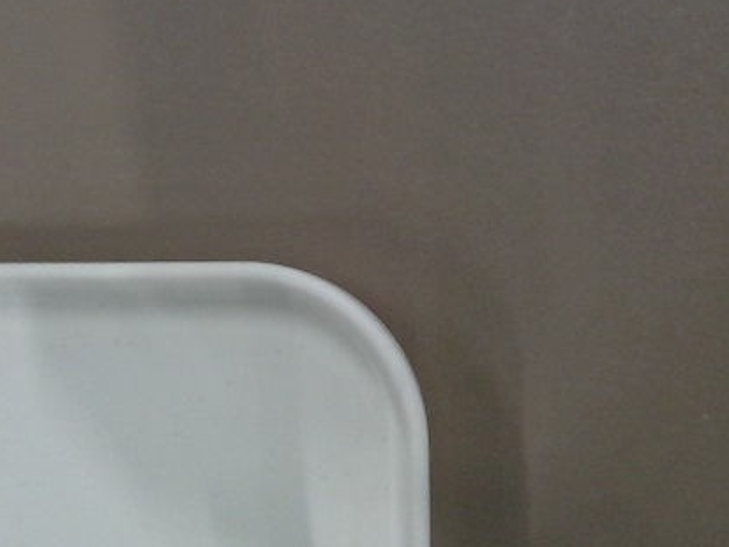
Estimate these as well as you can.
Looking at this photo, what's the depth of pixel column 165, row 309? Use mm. Roughly 169 millimetres.
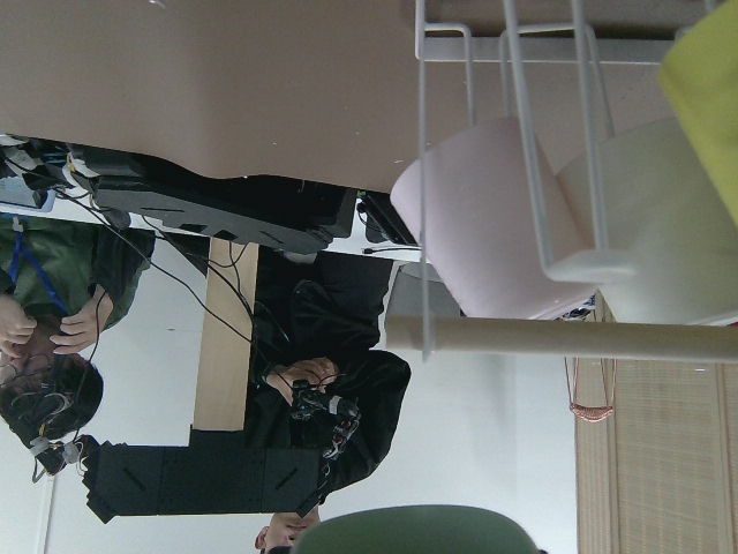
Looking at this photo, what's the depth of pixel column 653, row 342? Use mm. Roughly 189 millimetres.
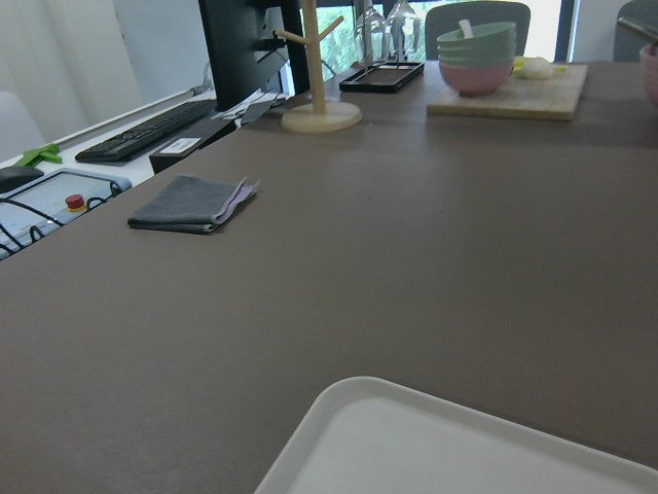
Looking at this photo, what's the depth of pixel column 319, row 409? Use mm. Roughly 313 millimetres.
